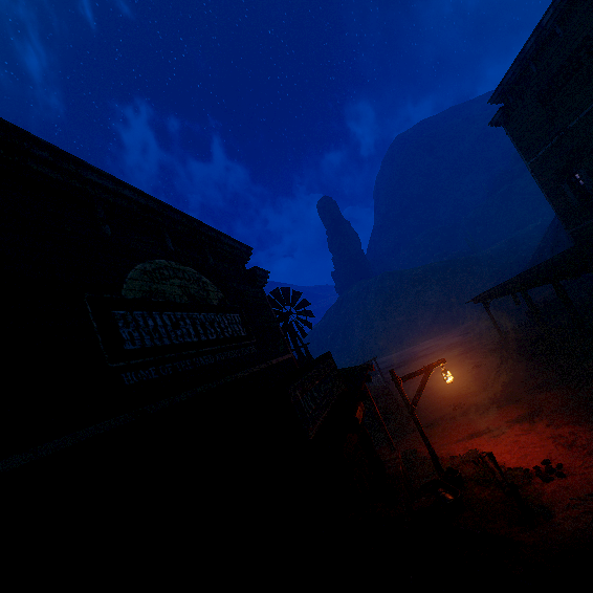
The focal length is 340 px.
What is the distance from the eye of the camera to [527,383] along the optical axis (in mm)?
13652

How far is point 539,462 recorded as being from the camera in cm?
827

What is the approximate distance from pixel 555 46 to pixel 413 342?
127 ft

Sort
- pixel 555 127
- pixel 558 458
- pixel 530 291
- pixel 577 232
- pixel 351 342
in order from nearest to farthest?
pixel 558 458 < pixel 555 127 < pixel 577 232 < pixel 530 291 < pixel 351 342

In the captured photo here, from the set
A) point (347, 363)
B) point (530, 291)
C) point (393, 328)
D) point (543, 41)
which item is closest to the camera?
point (543, 41)

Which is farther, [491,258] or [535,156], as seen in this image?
[491,258]

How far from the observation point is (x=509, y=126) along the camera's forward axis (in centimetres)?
1749

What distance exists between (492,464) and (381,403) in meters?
9.82

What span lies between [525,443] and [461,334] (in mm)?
27983

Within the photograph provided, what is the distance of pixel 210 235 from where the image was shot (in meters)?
8.84

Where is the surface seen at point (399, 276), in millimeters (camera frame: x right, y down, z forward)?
(18698, -3591, 60281)

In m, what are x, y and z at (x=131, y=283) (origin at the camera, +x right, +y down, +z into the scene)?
(-2.69, -0.21, 5.54)

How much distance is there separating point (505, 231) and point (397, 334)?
3739cm

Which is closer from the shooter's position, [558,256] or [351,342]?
[558,256]

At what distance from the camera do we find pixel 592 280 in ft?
74.9

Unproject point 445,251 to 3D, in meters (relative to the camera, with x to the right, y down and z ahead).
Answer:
(34.69, -10.19, 77.40)

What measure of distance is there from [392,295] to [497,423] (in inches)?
1912

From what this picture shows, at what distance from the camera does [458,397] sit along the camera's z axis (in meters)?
15.9

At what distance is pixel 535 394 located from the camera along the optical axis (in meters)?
12.3

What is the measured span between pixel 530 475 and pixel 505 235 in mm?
72642

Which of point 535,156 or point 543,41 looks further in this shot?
point 535,156

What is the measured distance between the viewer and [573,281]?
22996mm

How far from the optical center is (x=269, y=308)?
11593mm
